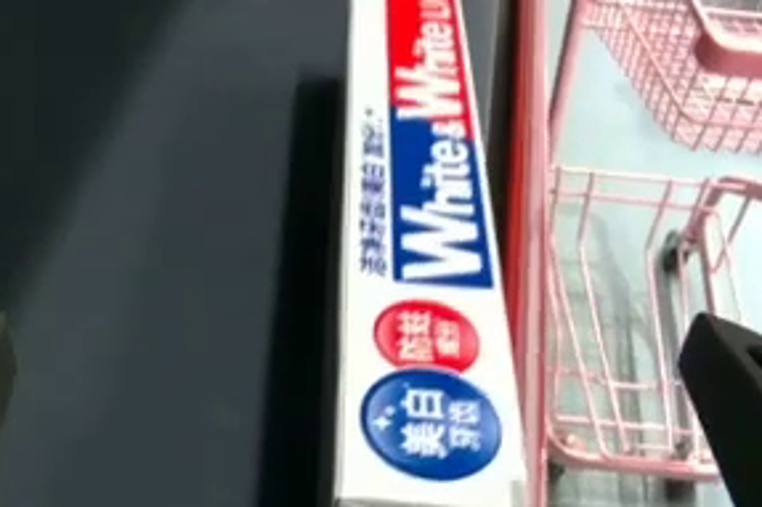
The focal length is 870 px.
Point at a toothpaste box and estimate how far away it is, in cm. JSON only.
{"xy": [428, 457], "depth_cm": 16.3}
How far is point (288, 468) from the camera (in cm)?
21.1
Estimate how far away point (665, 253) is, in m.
1.66
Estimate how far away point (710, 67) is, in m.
0.79
